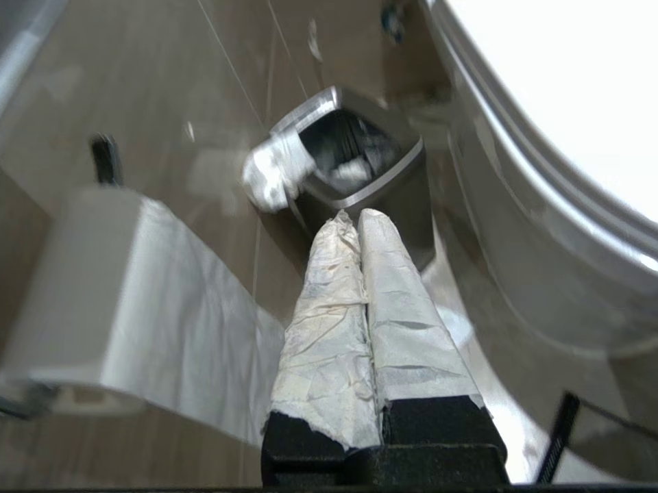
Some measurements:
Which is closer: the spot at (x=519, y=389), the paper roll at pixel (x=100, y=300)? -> The paper roll at pixel (x=100, y=300).
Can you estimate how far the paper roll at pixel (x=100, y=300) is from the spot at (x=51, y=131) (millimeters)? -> 153 mm.
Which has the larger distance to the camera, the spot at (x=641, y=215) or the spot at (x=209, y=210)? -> The spot at (x=209, y=210).
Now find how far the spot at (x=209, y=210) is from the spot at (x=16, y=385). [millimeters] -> 333 mm.
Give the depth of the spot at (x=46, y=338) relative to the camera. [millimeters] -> 177 mm.
